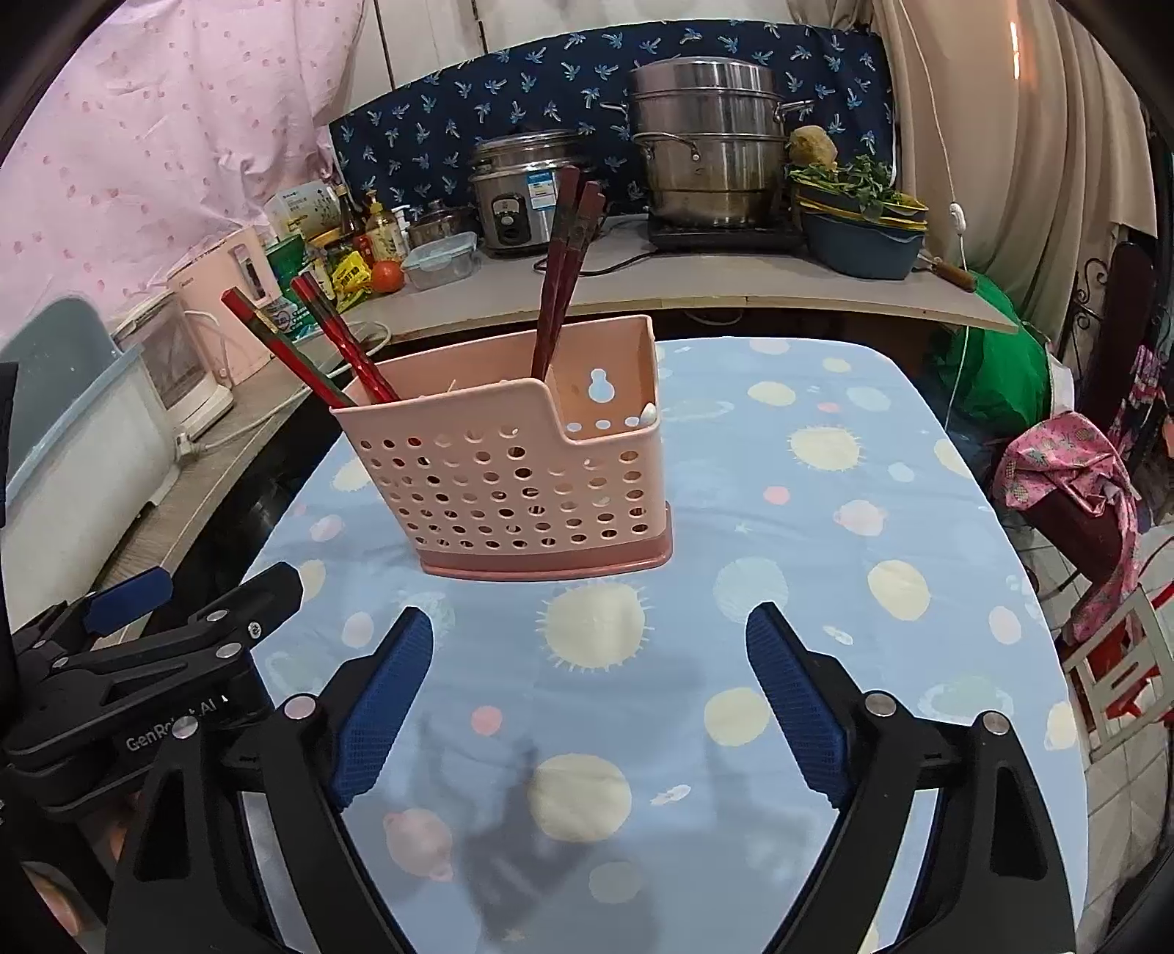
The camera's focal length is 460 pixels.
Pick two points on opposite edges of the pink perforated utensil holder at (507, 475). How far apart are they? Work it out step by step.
True size: about 16.0 cm
Opposite edges: (488, 338), (523, 580)
Size in the image = sqrt((523 - 488)^2 + (580 - 338)^2) = 245 px
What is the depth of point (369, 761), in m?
0.069
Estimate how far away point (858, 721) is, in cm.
6.2
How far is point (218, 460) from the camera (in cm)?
40.0
